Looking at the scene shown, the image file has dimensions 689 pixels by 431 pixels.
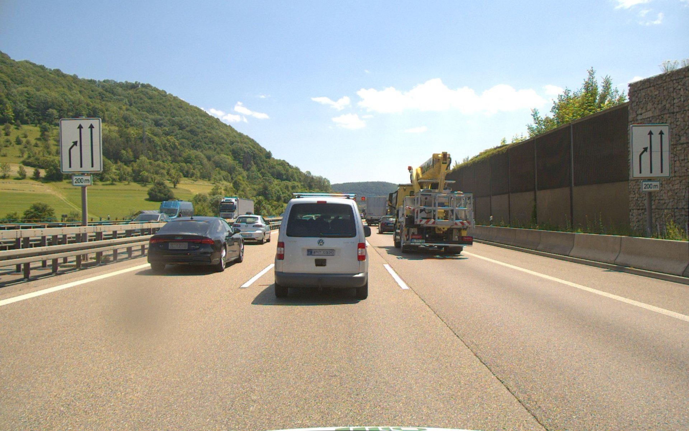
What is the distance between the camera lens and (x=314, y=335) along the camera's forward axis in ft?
24.1

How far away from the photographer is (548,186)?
29.4 meters

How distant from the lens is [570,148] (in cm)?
2640

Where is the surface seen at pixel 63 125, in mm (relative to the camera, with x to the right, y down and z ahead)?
(-8790, -2523, 17765)

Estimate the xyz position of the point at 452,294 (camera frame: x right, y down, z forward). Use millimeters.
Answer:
(2002, 1538, 11295)

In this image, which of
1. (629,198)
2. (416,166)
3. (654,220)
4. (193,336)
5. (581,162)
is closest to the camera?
(193,336)

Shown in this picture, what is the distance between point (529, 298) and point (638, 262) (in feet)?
25.0

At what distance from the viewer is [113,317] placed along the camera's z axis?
338 inches

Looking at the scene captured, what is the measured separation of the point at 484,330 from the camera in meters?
7.66

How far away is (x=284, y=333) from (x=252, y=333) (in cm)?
42

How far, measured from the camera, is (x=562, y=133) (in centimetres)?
2719

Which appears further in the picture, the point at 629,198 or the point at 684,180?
the point at 629,198

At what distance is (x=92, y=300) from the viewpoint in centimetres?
1015

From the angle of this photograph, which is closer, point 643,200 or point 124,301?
point 124,301

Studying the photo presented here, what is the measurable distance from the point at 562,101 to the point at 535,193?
6.40m

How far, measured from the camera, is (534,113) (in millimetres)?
34737

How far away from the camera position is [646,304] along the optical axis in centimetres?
1018

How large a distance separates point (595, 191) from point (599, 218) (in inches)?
43.4

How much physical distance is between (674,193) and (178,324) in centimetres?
1732

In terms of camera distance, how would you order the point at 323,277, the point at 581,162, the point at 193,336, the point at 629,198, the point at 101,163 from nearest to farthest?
the point at 193,336 < the point at 323,277 < the point at 101,163 < the point at 629,198 < the point at 581,162

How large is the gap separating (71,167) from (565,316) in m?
15.1

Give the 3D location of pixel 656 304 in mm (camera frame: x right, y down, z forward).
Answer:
(5339, 1536, 10112)

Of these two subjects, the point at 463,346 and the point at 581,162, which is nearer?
the point at 463,346
